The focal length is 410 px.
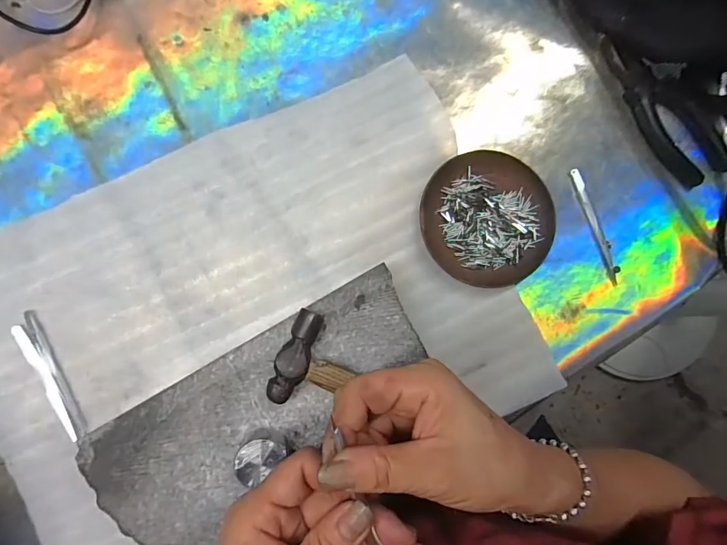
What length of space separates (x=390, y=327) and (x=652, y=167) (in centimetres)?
29.9

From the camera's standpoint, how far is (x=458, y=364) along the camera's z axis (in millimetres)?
362

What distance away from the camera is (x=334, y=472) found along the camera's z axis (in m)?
0.192

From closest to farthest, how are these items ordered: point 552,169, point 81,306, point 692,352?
1. point 81,306
2. point 552,169
3. point 692,352

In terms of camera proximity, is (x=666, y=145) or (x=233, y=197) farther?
(x=666, y=145)

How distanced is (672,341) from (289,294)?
3.154 feet

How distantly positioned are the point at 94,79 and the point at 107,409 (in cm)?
27.7

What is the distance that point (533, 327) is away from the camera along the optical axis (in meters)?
0.361

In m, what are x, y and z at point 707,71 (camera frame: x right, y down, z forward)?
(0.331, -0.194, 0.398)

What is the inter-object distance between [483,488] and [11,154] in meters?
0.431

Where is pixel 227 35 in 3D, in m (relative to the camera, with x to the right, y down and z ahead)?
(-0.120, -0.208, 0.363)

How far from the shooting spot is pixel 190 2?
0.362m

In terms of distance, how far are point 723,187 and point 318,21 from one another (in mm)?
413

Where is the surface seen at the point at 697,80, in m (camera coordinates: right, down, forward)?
(0.323, -0.186, 0.400)

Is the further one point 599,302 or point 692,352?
point 692,352

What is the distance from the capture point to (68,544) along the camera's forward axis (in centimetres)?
33.4

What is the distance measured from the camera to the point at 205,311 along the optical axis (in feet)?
1.133

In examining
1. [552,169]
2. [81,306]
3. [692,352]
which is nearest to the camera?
[81,306]

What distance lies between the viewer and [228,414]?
11.42 inches

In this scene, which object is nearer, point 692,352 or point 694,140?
point 694,140

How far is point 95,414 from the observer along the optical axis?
337 mm

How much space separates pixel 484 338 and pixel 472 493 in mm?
177

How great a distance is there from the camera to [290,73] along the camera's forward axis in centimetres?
36.3
